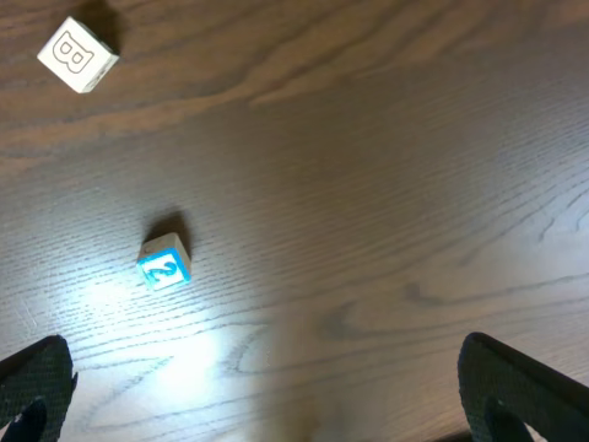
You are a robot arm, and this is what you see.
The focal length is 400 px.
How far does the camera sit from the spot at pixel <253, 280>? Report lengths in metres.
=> 0.323 m
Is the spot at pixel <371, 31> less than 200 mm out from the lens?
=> no
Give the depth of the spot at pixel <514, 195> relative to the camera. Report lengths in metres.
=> 0.356 m
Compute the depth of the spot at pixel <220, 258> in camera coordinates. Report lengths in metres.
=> 0.310 m
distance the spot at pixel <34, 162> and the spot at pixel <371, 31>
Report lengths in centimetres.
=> 24.9 cm
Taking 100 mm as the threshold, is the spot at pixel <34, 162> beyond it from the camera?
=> yes
